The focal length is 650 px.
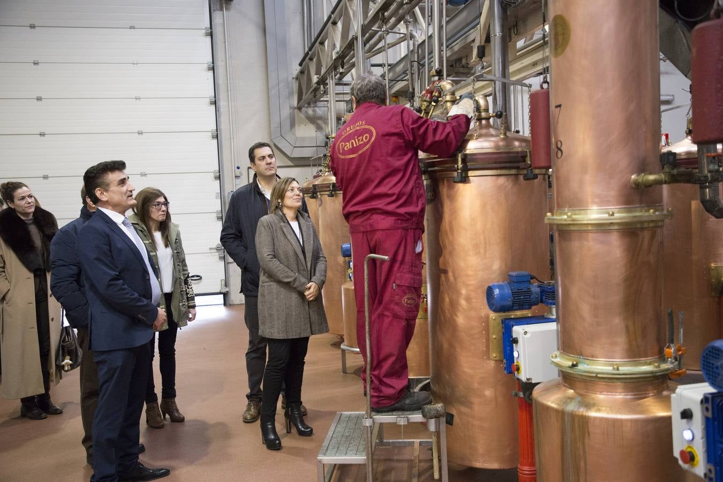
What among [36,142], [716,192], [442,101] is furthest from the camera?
[36,142]

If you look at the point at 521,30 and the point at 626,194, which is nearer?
the point at 626,194

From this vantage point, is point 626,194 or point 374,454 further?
point 374,454

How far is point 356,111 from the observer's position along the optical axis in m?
2.97

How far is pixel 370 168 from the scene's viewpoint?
275 cm

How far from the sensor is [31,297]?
4.41 meters

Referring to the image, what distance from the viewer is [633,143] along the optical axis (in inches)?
69.2

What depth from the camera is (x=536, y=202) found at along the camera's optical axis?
278 cm

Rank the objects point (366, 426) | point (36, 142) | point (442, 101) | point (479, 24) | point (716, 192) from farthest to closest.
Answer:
point (36, 142), point (479, 24), point (442, 101), point (366, 426), point (716, 192)

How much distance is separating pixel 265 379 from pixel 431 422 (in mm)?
1249

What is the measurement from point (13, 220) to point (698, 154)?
4125 mm

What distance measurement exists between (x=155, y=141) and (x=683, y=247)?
26.1 feet

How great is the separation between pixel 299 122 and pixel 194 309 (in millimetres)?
6085

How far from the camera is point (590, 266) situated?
1799 millimetres

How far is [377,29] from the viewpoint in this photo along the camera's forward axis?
5426mm

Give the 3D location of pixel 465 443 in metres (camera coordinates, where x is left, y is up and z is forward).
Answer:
(-0.46, -0.89, 2.84)

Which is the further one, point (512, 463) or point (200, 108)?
point (200, 108)

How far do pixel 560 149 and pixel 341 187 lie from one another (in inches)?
51.6

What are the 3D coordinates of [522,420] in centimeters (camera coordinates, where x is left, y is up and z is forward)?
(-62, -69, 249)

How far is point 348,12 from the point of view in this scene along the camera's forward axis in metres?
6.18

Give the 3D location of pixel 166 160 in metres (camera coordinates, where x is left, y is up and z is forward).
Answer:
(2.88, 1.18, 9.53)

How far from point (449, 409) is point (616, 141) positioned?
5.13ft

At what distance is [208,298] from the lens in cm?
993
